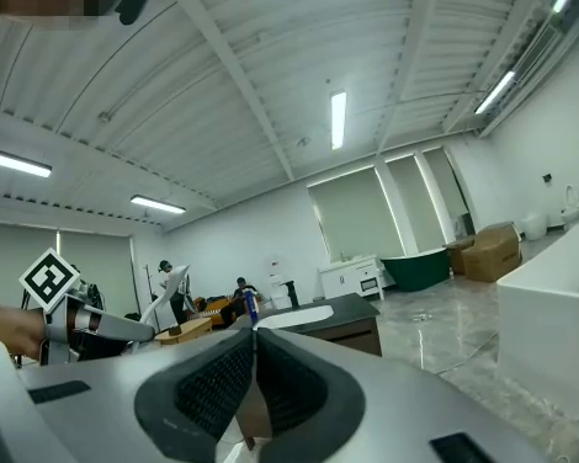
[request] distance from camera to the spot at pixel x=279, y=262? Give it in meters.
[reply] 3.798
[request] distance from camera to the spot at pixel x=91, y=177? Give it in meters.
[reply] 1.758
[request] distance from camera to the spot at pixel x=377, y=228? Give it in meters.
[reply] 3.853
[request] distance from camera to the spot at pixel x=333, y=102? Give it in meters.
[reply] 1.901
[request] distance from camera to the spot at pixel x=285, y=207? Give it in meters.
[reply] 4.141
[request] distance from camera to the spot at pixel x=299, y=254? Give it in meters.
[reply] 3.959
